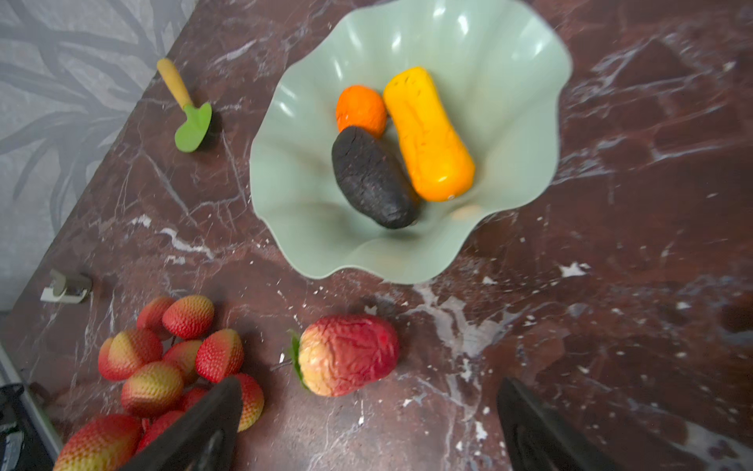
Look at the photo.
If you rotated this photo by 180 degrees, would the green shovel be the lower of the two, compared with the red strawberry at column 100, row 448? Yes
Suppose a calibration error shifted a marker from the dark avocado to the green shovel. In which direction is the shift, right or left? Left
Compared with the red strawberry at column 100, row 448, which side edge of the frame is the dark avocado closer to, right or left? Right
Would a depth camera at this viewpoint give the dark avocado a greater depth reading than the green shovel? No
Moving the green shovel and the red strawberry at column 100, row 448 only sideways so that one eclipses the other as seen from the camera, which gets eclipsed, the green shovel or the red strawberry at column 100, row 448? The green shovel
